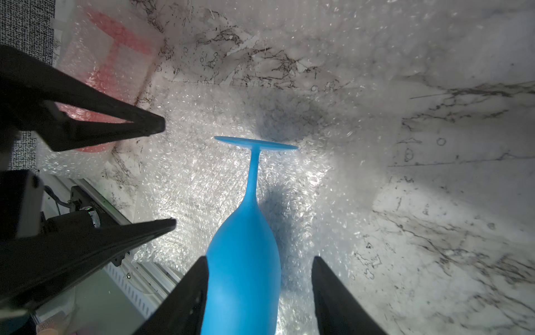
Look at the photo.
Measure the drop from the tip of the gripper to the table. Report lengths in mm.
114
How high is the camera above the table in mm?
197
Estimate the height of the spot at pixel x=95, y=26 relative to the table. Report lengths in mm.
73
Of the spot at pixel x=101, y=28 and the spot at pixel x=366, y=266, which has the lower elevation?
spot at pixel x=366, y=266
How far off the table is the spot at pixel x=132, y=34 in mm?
46
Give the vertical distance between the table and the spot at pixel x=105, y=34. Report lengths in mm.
66
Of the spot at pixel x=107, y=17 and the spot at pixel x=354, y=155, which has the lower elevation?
spot at pixel x=354, y=155
